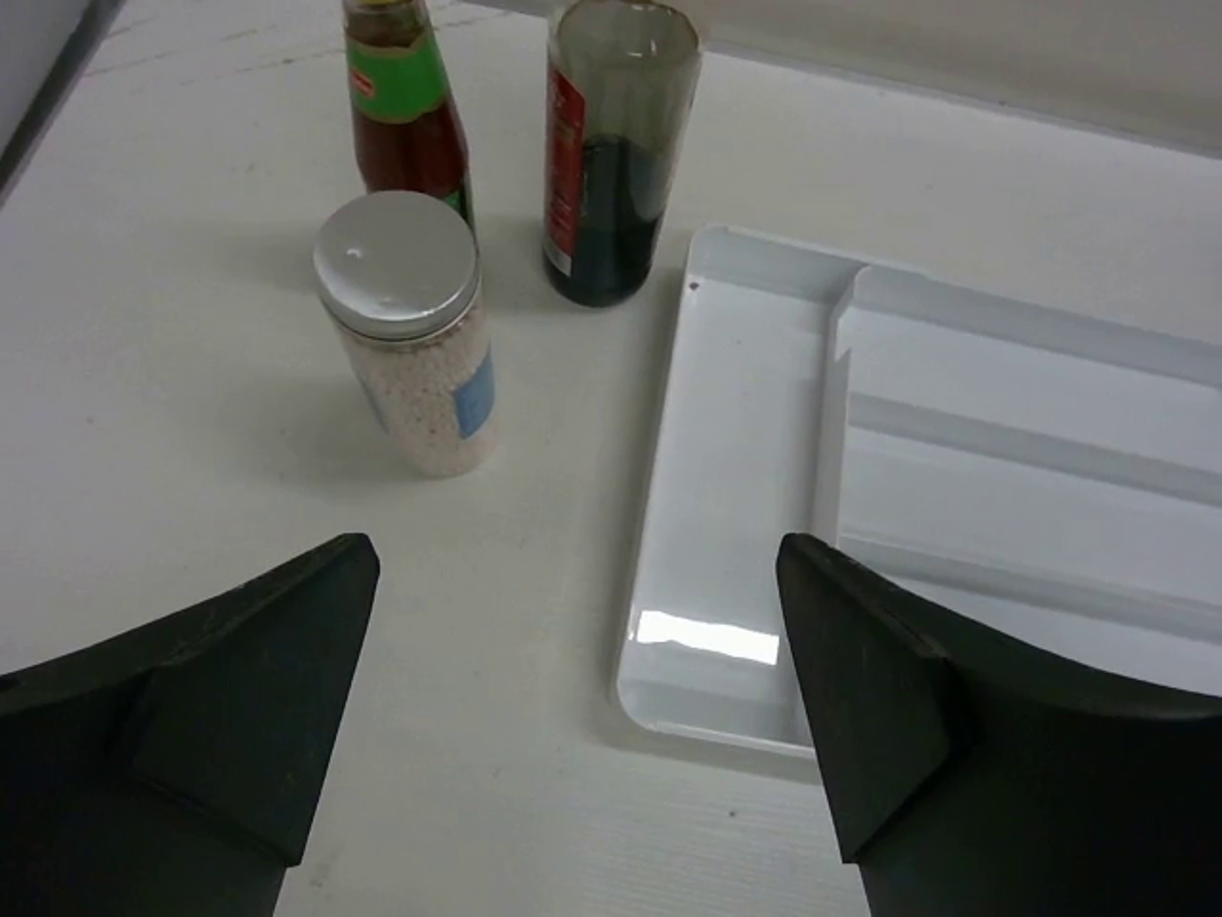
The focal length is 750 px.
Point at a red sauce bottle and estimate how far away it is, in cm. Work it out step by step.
Pixel: (409, 134)
Edge pixels: (354, 118), (455, 108)
Apparent size = √((455 - 354)² + (118 - 108)²) = 101 px
Actual size ≈ 4.3 cm
Depth = focal length · actual size / apparent size = 750 · 4.3 / 101 = 31.9 cm
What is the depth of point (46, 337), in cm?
40.1
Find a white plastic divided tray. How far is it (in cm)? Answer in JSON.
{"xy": [1016, 457], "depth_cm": 42.0}
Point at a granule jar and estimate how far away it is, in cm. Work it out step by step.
Pixel: (396, 258)
Edge pixels: (346, 347), (484, 320)
Apparent size = √((484 - 346)² + (347 - 320)²) = 141 px
Actual size ≈ 5.2 cm
Depth = focal length · actual size / apparent size = 750 · 5.2 / 141 = 27.7 cm
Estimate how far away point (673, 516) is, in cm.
39.2
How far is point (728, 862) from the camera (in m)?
0.34
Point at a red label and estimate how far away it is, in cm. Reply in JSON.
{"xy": [566, 106], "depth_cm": 31.0}
